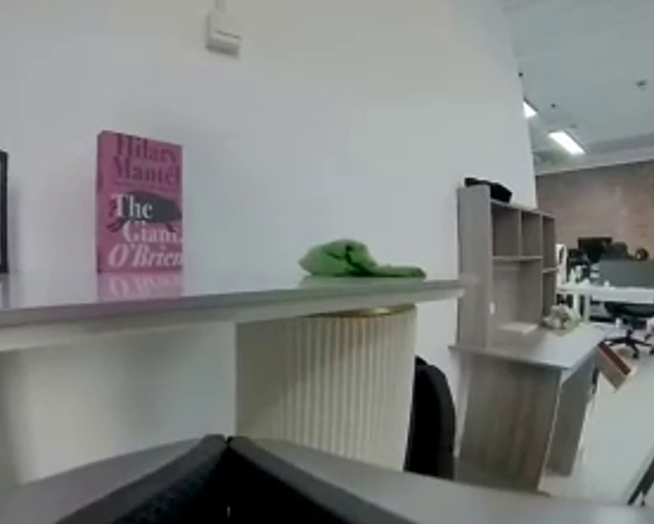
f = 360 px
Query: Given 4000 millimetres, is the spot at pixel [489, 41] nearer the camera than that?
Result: Yep
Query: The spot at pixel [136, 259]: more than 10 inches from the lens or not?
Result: Yep
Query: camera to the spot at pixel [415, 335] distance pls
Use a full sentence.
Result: The depth of the spot at pixel [415, 335] is 53.0 centimetres.
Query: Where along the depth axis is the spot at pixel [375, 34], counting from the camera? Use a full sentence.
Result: The spot at pixel [375, 34] is at a depth of 116.7 centimetres.
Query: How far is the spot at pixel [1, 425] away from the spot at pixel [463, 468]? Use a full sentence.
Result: A string stretched from the spot at pixel [1, 425] to the spot at pixel [463, 468] would measure 159.0 centimetres.
